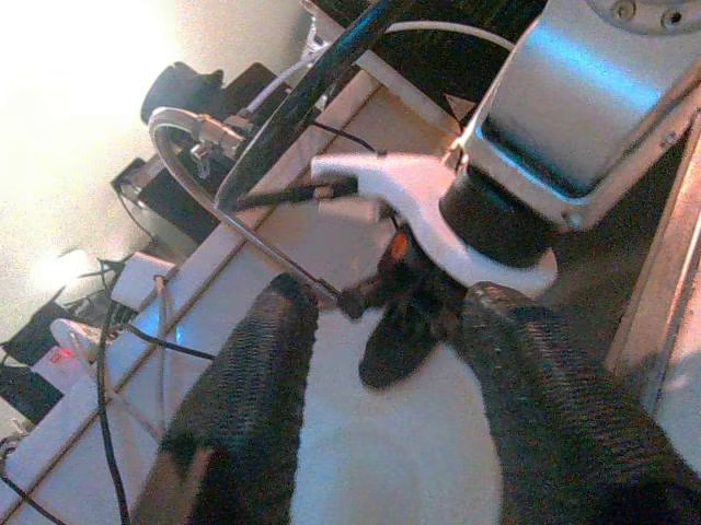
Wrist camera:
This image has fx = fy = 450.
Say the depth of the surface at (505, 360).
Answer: 7.8 cm, roughly.
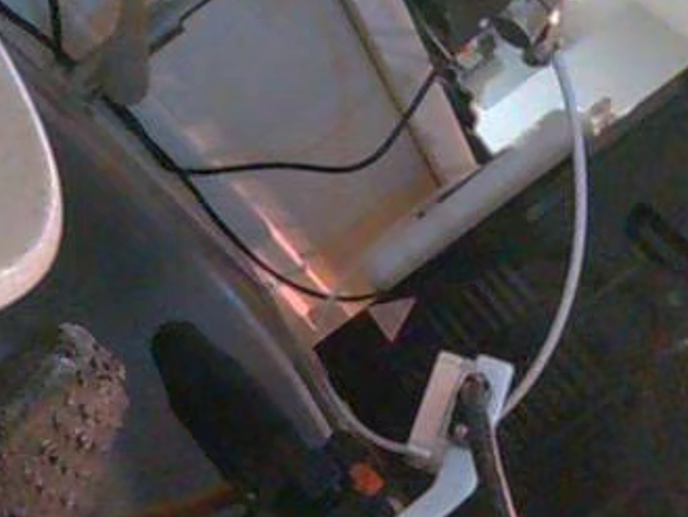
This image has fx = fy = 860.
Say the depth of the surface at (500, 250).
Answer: 69.9 cm, roughly.
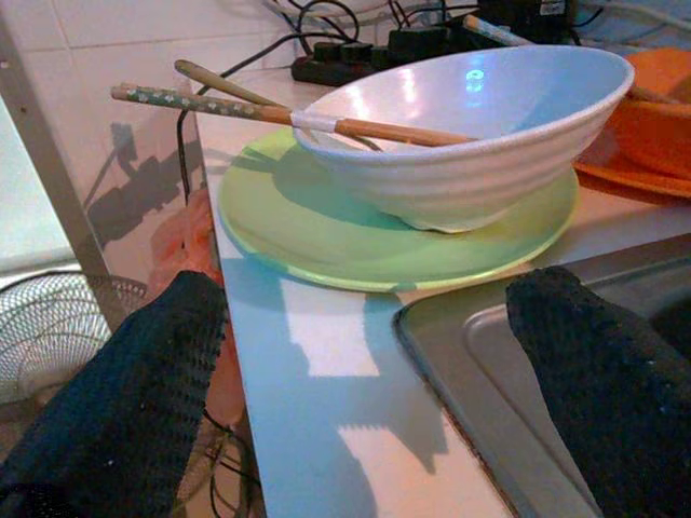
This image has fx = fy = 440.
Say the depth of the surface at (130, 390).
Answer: 6.3 cm, roughly.
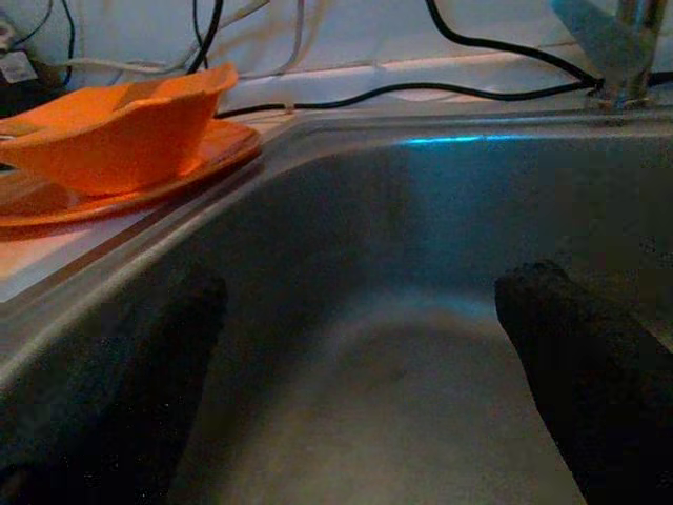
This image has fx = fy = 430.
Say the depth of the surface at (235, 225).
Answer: 27.8 cm, roughly.
